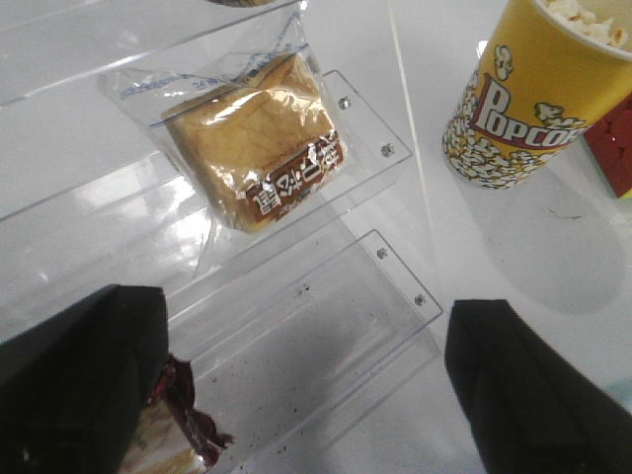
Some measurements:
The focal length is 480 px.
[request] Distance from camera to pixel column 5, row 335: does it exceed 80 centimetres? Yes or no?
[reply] no
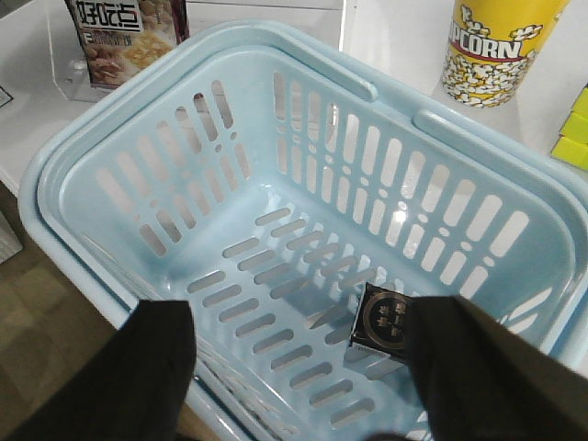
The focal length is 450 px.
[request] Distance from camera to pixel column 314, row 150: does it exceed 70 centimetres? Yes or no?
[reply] no
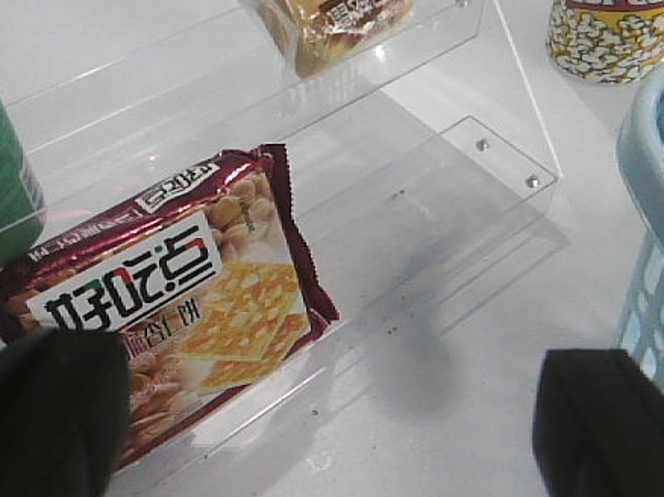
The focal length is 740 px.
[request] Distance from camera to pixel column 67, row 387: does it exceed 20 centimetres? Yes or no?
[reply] no
